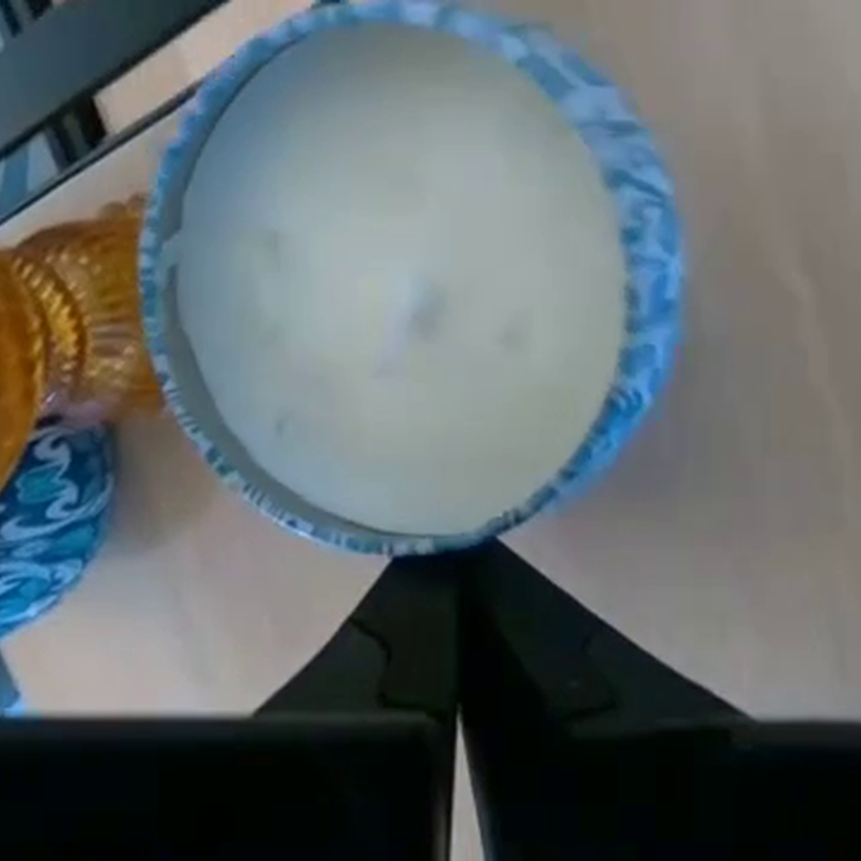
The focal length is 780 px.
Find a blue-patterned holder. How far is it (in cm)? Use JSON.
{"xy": [587, 96], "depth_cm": 7.5}
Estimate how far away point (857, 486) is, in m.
0.10
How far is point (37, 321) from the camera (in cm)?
9.6
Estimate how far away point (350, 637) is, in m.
0.07
